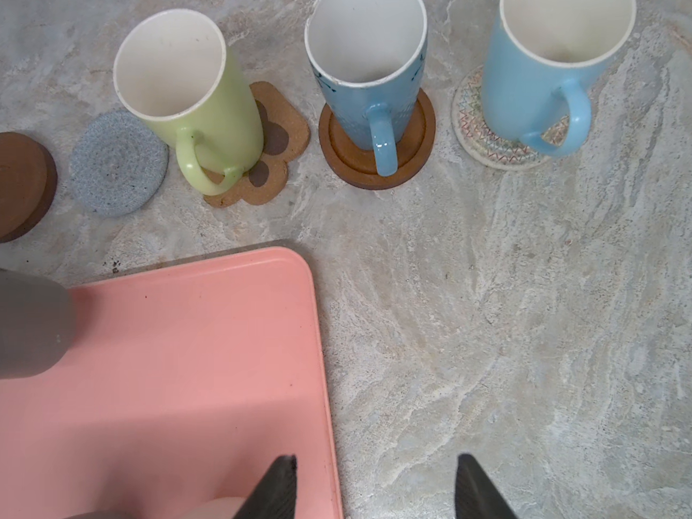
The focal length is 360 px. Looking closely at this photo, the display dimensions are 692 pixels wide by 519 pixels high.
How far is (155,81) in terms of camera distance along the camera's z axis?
29.2cm

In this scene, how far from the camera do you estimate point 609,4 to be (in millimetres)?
234

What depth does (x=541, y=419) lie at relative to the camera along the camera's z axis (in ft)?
0.895

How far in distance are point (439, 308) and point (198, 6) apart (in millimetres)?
401

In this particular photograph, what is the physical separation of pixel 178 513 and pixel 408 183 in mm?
326

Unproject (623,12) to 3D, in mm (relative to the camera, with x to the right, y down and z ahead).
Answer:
(177, -147, 225)

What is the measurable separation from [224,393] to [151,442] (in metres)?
0.073

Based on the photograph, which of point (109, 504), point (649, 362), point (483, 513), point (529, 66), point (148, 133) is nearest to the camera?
point (483, 513)

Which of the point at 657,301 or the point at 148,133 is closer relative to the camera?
the point at 657,301

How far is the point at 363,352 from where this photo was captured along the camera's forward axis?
30.6 cm

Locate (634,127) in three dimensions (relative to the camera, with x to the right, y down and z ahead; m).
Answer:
(0.260, -0.110, 0.312)

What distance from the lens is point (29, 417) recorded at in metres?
0.338

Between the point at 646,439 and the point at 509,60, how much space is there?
11.04 inches

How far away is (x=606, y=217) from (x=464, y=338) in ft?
0.519

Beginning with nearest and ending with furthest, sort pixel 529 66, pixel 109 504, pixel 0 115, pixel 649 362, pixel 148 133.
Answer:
pixel 529 66, pixel 649 362, pixel 109 504, pixel 148 133, pixel 0 115

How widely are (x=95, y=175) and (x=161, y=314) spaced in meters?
0.156

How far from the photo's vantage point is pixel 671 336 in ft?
0.889

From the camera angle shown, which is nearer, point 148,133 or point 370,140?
point 370,140

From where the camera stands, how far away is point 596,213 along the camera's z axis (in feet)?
0.989

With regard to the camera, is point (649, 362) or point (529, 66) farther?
point (649, 362)

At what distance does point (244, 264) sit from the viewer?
1.103ft

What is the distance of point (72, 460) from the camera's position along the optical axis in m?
0.324

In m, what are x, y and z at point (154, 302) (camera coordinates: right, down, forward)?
(-0.175, 0.038, 0.343)
